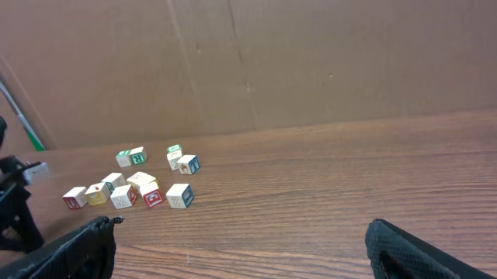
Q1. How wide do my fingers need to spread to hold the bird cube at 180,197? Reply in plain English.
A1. It measures about 4.5cm.

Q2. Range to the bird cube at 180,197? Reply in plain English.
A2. 41.4cm, roughly.

